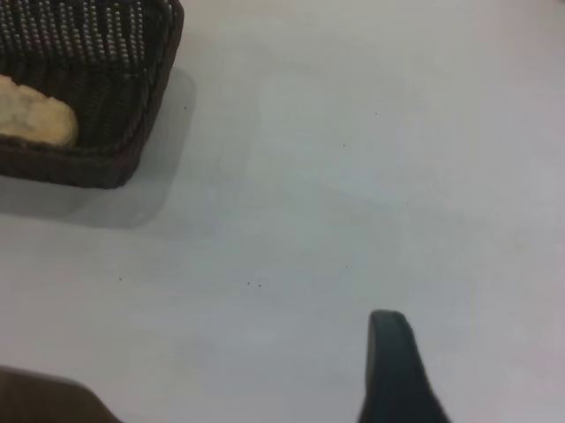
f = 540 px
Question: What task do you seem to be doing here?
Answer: It looks like a pick-and-place task, perhaps moving a food-like item into or out of a container, though one frame can't confirm it.

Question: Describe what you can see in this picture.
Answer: A dark woven-looking basket holding a pale tan, bread-like item sits at the upper left of a mostly bare, light-coloured surface, with dark gripper fingers showing at the bottom edge.

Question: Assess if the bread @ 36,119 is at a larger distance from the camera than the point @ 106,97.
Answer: No.

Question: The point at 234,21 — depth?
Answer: 63.6 cm.

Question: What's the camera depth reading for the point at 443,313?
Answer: 46.1 cm.

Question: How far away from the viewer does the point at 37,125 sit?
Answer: 46.8 cm.

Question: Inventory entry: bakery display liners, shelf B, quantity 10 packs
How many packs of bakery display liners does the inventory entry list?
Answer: 10 packs

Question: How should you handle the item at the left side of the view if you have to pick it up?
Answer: Grip it gently and lift it straight up so that it isn't squashed or knocked against the sides around it.

